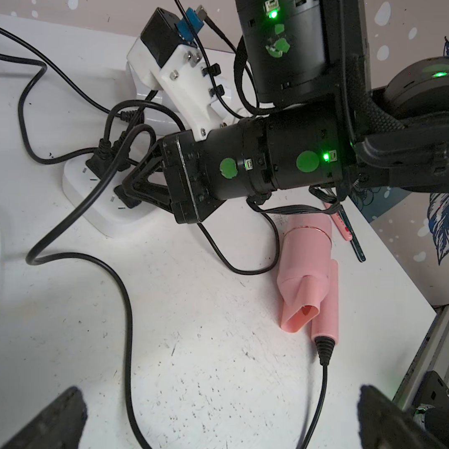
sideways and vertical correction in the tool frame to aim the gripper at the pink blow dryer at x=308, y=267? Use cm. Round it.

11 centimetres to the right, 9 centimetres down

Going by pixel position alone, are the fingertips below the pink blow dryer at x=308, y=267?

yes

